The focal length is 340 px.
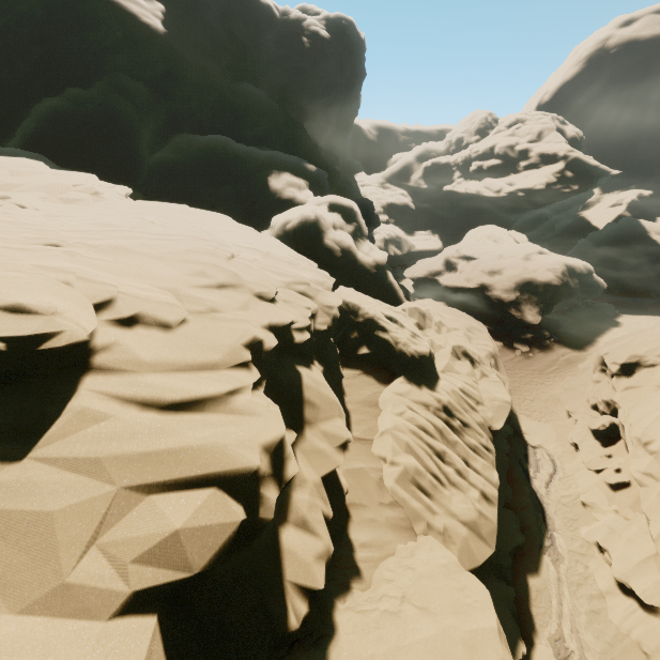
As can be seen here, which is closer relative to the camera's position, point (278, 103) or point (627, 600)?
point (627, 600)

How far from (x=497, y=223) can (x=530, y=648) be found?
5728 cm

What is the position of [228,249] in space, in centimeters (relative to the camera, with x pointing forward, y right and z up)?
(1093, -324, 257)

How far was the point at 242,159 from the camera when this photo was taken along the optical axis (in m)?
31.4

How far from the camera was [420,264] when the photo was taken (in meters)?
39.4

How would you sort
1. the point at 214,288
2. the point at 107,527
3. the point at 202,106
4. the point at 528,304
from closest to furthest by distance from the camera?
the point at 107,527
the point at 214,288
the point at 528,304
the point at 202,106

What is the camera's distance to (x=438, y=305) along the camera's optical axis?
22.5 m

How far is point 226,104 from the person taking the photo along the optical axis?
3606 cm

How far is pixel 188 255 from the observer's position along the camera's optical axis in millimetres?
9462

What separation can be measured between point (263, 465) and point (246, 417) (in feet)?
3.06

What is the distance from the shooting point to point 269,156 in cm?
3092

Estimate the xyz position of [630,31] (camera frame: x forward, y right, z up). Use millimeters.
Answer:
(74327, 65887, 65428)

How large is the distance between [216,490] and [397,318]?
13324 mm

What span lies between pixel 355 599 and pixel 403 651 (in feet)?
4.03

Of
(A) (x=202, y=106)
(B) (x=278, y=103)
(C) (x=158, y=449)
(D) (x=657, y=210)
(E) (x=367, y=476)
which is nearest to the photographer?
(C) (x=158, y=449)

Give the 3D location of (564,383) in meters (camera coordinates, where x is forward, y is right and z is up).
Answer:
(23.50, 16.13, -3.67)

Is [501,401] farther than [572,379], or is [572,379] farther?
[572,379]

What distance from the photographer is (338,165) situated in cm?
4373

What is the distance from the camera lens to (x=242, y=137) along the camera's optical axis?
37.7m

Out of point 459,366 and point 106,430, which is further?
point 459,366

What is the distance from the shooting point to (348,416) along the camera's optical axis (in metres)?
12.9

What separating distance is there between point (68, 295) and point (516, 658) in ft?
49.4

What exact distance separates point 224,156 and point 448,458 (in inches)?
1214
